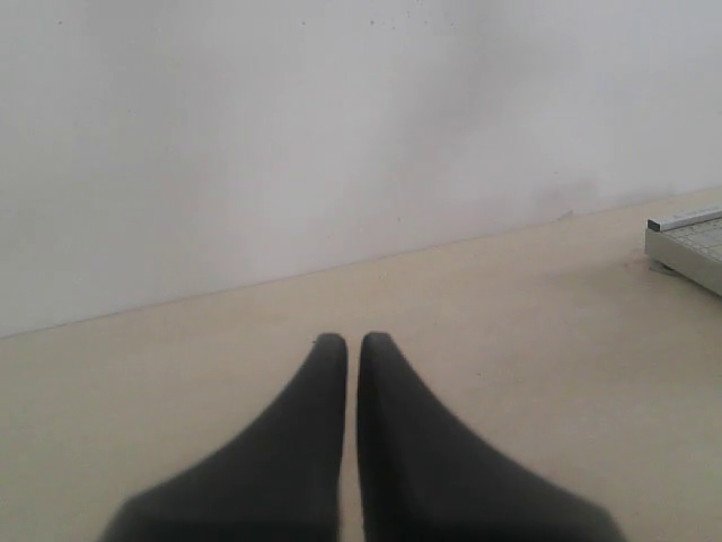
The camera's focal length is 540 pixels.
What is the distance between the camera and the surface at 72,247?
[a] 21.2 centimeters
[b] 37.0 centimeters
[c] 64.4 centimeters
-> c
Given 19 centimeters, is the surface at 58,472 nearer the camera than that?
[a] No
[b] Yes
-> a
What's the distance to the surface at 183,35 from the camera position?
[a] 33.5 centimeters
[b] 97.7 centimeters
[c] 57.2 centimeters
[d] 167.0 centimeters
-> c
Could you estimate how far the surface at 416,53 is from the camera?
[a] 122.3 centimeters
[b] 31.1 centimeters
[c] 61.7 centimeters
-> c
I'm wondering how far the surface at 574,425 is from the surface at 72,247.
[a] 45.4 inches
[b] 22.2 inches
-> b
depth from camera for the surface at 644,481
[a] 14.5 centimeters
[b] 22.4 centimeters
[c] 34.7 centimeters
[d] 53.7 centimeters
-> c
